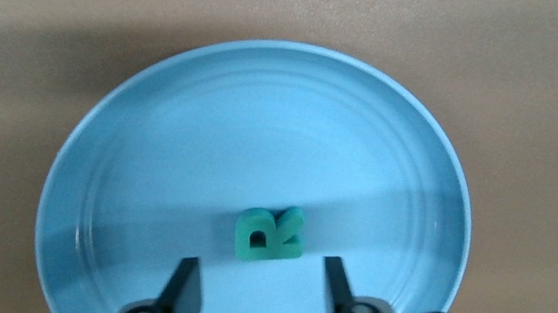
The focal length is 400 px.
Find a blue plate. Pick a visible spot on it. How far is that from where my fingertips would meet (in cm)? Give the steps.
Where the fingertips would meet: pixel (261, 274), depth ≈ 16.4 cm
Blue plate: pixel (225, 129), depth ≈ 18.0 cm
Ahead = object depth - fingertip depth = 18.0 - 16.4 = 1.6 cm
Right of the fingertips ≈ -1.7 cm
Down from the fingertips ≈ -6.0 cm
Total distance = sqrt(ahead^2 + right^2 + down^2) = sqrt(1.6^2 + (-1.7)^2 + (-6.0)^2) = 6.4 cm
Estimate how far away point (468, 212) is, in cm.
18.3
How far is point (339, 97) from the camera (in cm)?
17.7
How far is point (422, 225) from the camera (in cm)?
19.9
